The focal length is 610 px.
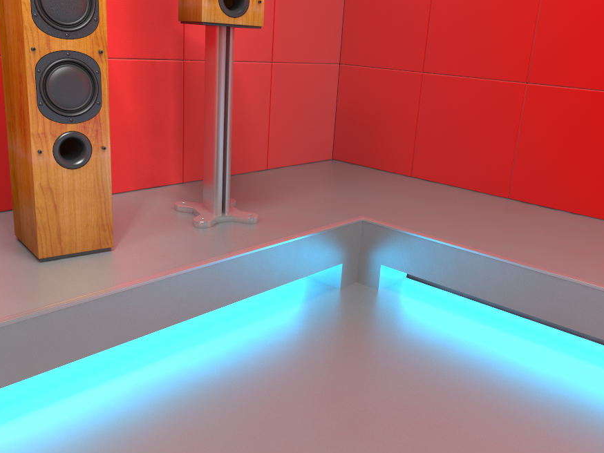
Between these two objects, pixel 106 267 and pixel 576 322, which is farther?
pixel 576 322

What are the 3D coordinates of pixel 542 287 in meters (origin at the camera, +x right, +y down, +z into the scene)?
(0.72, 0.18, 1.83)

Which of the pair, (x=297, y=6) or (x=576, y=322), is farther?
(x=297, y=6)

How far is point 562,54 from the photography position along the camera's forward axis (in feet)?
7.96

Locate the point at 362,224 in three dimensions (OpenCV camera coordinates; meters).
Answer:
(0.22, -0.01, 2.24)

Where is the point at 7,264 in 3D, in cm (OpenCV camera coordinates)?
(-77, 10, 162)

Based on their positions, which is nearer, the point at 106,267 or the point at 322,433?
the point at 322,433

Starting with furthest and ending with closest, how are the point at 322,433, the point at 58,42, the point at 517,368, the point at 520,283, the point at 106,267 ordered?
the point at 520,283 → the point at 517,368 → the point at 106,267 → the point at 58,42 → the point at 322,433

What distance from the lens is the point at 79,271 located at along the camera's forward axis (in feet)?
5.27

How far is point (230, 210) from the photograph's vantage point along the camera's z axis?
216 centimetres

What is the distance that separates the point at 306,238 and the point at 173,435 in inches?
32.6

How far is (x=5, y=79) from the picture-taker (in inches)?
64.8

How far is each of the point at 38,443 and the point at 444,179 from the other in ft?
6.89

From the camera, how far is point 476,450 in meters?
1.39

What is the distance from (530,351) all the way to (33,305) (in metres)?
1.40

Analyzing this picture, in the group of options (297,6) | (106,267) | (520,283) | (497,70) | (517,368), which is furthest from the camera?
(297,6)

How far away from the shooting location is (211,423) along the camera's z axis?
143 cm

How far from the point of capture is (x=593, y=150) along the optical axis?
7.91 feet

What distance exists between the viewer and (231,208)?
2.17m

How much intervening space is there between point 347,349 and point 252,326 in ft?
1.02

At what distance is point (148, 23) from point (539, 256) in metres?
1.61

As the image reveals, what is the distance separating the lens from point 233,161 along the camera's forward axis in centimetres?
277

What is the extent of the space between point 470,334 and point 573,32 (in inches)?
51.3
